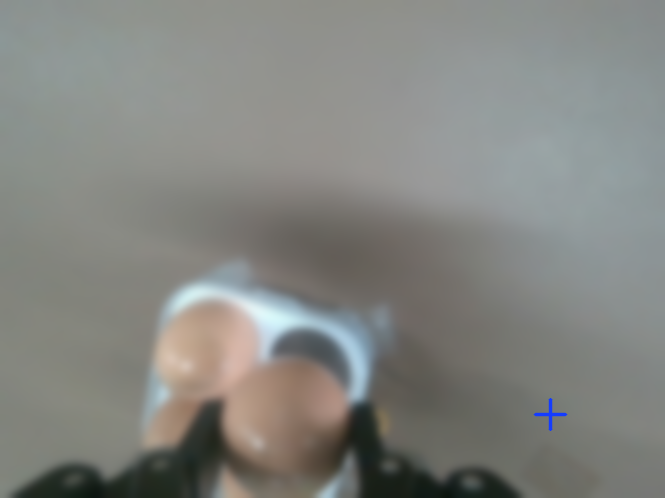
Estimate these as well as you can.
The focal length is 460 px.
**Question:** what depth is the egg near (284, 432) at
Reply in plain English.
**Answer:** The camera sees the egg near (284, 432) at a depth of 13.0 centimetres.

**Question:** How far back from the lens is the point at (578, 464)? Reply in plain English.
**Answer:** The point at (578, 464) appears at a camera distance of 21.4 centimetres.

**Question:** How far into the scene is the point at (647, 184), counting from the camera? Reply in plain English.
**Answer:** From the viewpoint of this photo, the point at (647, 184) is 19.6 centimetres away.

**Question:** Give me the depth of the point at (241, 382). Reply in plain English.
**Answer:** The point at (241, 382) lies at roughly 15.0 centimetres from the camera.

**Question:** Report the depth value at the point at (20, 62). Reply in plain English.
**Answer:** Measured from the camera, the point at (20, 62) is 26.0 centimetres away.

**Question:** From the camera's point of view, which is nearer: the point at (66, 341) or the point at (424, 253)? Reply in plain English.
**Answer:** Looking at the point at (66, 341) and the point at (424, 253), what sits nearer the lens is the point at (424, 253).

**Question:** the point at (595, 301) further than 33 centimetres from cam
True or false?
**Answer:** False

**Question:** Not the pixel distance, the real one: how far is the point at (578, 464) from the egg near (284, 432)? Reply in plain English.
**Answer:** The straight-line distance between the point at (578, 464) and the egg near (284, 432) is 16.2 centimetres.

